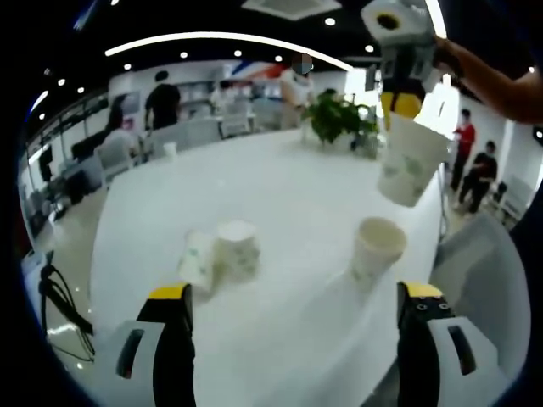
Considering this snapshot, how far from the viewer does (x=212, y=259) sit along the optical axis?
231 millimetres

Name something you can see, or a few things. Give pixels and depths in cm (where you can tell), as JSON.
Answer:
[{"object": "white table", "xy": [280, 178], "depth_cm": 57.4}, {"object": "small cup", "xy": [170, 153], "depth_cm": 73.8}, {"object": "potted plant", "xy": [339, 119], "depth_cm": 73.5}, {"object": "grey chair", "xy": [484, 271]}, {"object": "upright paper cup", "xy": [376, 248], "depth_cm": 20.2}]

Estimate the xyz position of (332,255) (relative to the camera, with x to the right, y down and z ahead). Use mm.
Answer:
(74, 83, 307)

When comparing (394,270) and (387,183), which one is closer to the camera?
(387,183)

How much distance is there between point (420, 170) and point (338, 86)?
674.6 cm

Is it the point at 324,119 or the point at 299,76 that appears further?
the point at 299,76

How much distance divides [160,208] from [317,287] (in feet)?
1.45

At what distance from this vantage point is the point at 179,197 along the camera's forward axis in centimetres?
45.1

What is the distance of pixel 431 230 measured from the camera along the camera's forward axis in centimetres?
36.7

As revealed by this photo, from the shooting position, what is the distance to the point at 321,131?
83.2 cm

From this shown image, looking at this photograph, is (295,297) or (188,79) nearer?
(295,297)

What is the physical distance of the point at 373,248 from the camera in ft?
0.66

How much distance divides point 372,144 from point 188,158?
91.5 centimetres

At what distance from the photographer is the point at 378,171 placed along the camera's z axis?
2.261 ft

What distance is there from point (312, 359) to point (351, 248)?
21.5 cm

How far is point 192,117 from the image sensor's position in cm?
383.7

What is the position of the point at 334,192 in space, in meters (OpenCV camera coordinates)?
(0.128, -0.047, 0.509)

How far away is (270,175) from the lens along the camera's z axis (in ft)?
1.94
